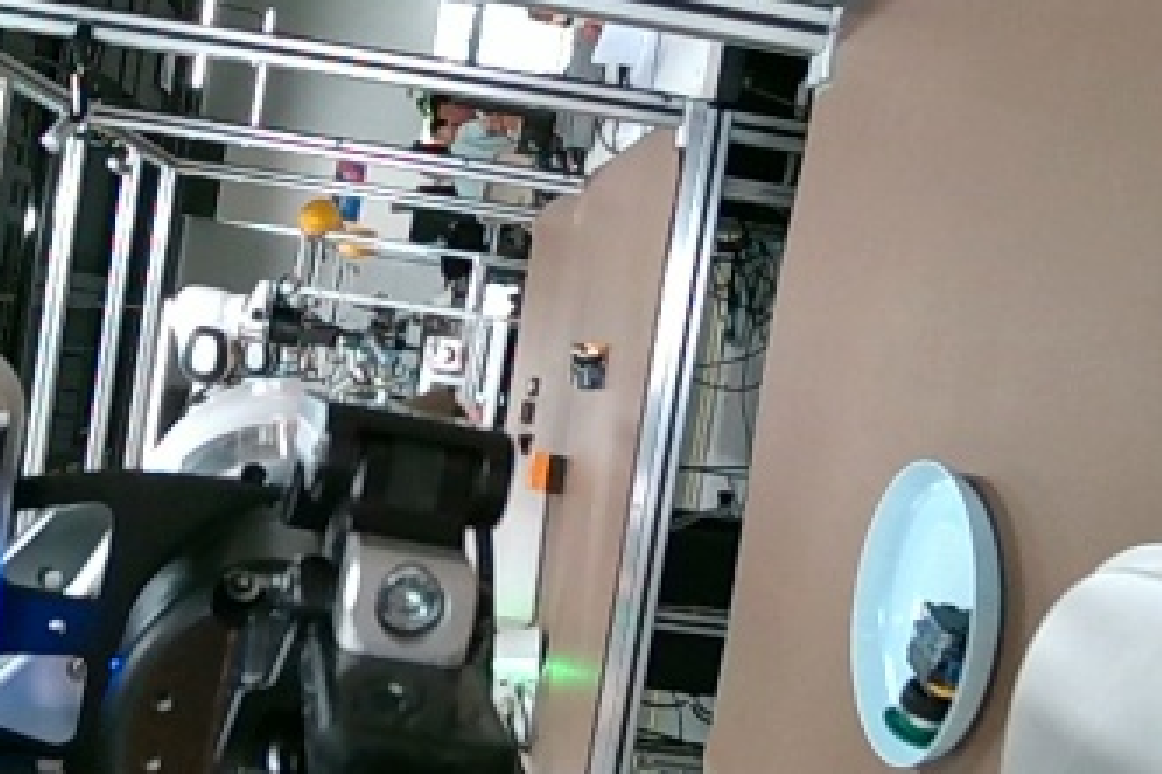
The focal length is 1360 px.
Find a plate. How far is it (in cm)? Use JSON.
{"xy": [932, 548], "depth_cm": 80.8}
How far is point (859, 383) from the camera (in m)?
1.04
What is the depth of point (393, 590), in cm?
16.3
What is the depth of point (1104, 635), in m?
0.34
